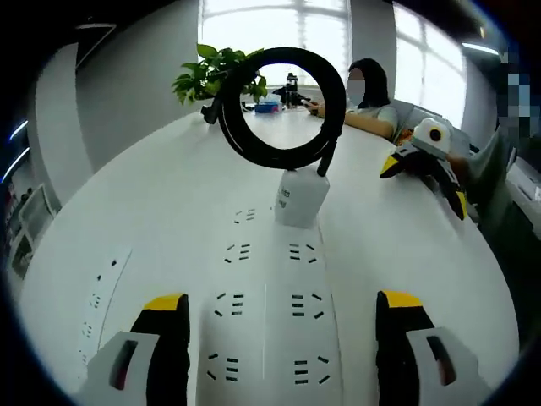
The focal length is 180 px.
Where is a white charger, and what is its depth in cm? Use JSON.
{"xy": [301, 196], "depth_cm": 13.9}
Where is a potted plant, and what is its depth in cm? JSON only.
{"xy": [211, 73], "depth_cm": 44.6}
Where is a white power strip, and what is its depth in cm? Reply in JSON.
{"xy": [266, 326], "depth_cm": 9.0}
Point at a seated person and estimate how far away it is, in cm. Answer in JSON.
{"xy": [365, 96], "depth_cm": 64.7}
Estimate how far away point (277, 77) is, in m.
1.567
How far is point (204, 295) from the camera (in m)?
0.137
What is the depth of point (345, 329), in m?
0.112
